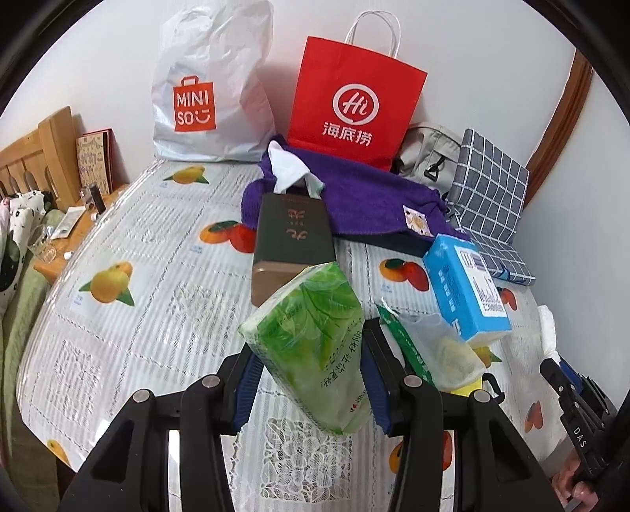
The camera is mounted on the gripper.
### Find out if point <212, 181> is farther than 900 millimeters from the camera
no

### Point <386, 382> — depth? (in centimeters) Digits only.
7.3

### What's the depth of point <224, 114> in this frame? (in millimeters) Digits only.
313

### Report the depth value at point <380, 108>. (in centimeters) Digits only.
36.3

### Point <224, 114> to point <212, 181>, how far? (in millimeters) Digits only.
118

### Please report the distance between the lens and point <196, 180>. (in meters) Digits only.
0.361

